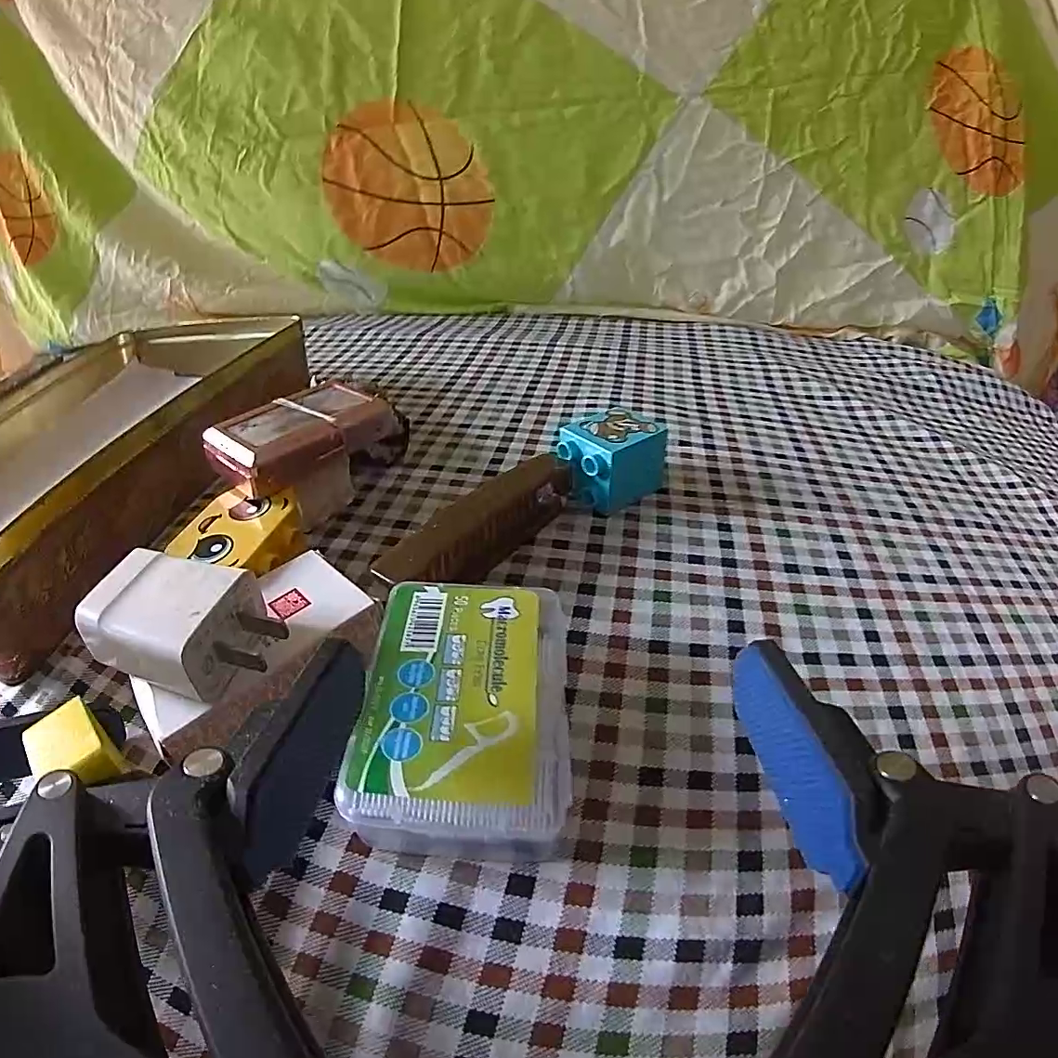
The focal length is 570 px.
Prompt: Reading the picture like a line of English text, which of the yellow face block near [248, 534] or the blue toy brick near [614, 450] would you reach first?
Response: the yellow face block

Prompt: Would the yellow face block near [248, 534] be in the half of this photo touching the neighbouring image if the neighbour went on the left?
Response: yes

